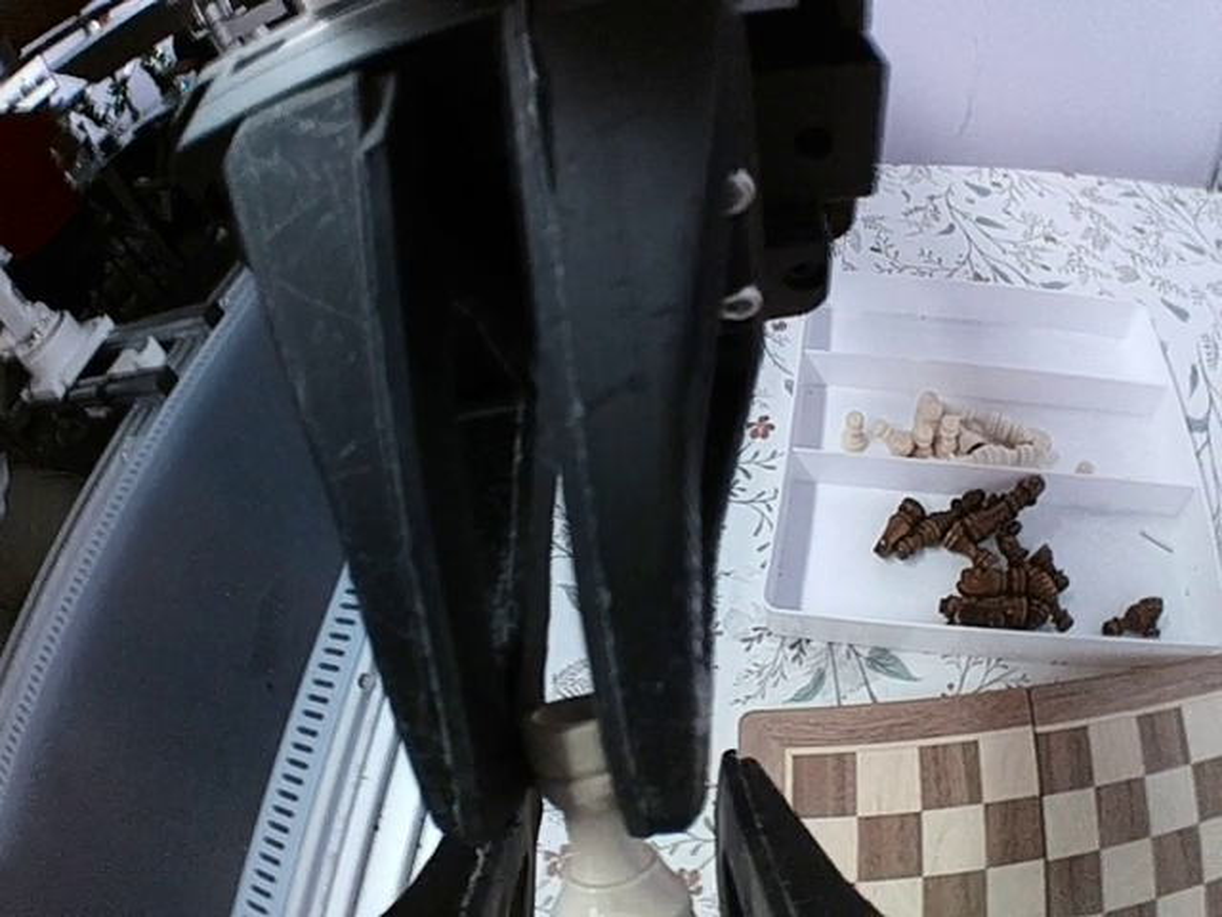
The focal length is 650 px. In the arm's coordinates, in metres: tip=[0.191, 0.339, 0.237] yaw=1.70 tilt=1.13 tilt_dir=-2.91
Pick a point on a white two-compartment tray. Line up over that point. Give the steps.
White two-compartment tray: pixel (1114, 511)
Going straight down, the gripper lands at: (622, 786)
Offset right in the image ≈ 0.258 m
Offset up in the image ≈ 0.146 m
Image right, in the arm's axes = (cos(yaw), sin(yaw)) = (cos(1.70), sin(1.70)) = (-0.129, 0.992)
Image up, in the arm's axes = (-sin(yaw), cos(yaw)) = (-0.992, -0.129)
Move = offset right * image right + offset up * image up = 0.258 * (-0.129, 0.992) + 0.146 * (-0.992, -0.129) = (-0.178, 0.237) m
New position = tip + move = (0.191, 0.339) + (-0.178, 0.237) = (0.013, 0.576) m
Distance to move = sqrt((-0.178)^2 + 0.237^2) = 0.296 m
Already lined up (within 0.02 m)? 0.296 >= 0.02, so no
